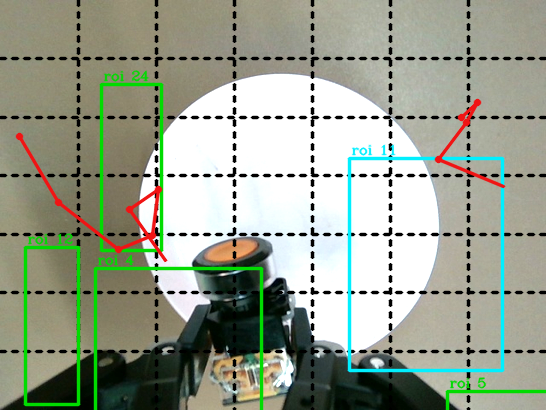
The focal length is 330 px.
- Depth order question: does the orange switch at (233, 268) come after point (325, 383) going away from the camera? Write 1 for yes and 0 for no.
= 1
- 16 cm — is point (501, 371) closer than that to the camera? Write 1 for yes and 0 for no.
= 0
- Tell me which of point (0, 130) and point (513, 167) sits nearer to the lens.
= point (513, 167)
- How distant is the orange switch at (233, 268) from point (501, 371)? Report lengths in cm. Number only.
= 20.4
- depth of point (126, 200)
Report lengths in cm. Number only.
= 23.9
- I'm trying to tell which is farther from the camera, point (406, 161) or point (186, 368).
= point (406, 161)
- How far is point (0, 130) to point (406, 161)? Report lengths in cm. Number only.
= 28.8
